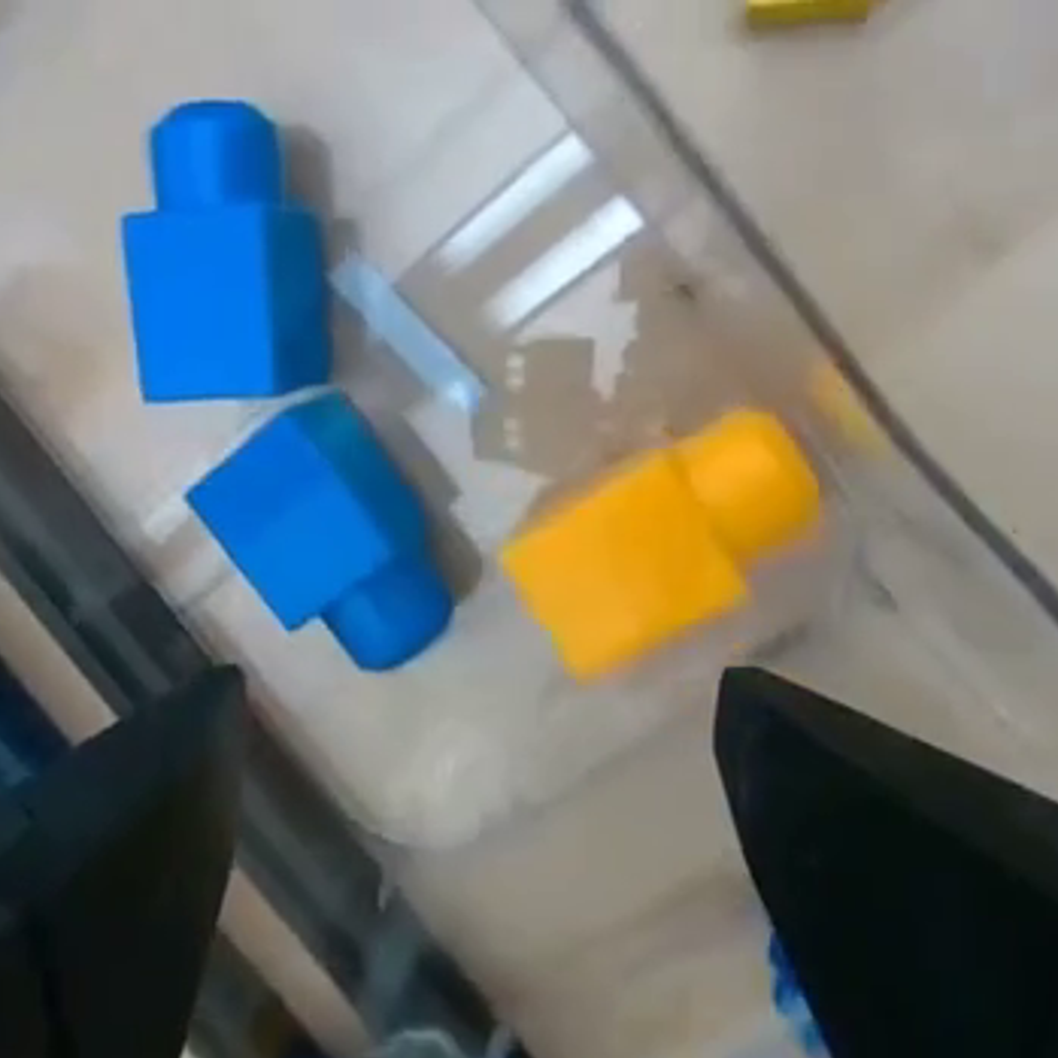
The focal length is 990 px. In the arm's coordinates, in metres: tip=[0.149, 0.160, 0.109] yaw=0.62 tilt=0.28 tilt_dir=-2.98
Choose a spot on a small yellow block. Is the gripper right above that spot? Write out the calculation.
Small yellow block: at (619, 565)
Spot straight below the gripper: (554, 554)
Gap right in the picture ≈ 0.012 m
Gap up in the picture ≈ -0.002 m
Picture right, in the arm's axes = (cos(yaw), sin(yaw)) = (cos(0.62), sin(0.62)) = (0.814, 0.581)
Picture up, in the arm's axes = (-sin(yaw), cos(yaw)) = (-0.581, 0.814)
Move = gap right × picture right + gap up × picture up = 0.012 × (0.814, 0.581) + (-0.002) × (-0.581, 0.814) = (0.011, 0.005) m
Target = tip + move = (0.149, 0.160) + (0.011, 0.005) = (0.160, 0.165) m
Distance to move = √(0.011² + 0.005²) = 0.012 m
Lined up (within 0.02 m)? 0.012 < 0.02, so yes
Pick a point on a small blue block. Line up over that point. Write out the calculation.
Small blue block: at (310, 510)
Spot straight below the gripper: (554, 554)
Gap right in the picture ≈ -0.051 m
Gap up in the picture ≈ 0.007 m
Picture right, in the arm's axes = (cos(yaw), sin(yaw)) = (cos(0.62), sin(0.62)) = (0.814, 0.581)
Picture up, in the arm's axes = (-sin(yaw), cos(yaw)) = (-0.581, 0.814)
Move = gap right × picture right + gap up × picture up = -0.051 × (0.814, 0.581) + 0.007 × (-0.581, 0.814) = (-0.046, -0.024) m
Target = tip + move = (0.149, 0.160) + (-0.046, -0.024) = (0.103, 0.136) m
Distance to move = √((-0.046)² + (-0.024)²) = 0.052 m
Lined up already (within 0.02 m)? 0.052 ≥ 0.02, so no
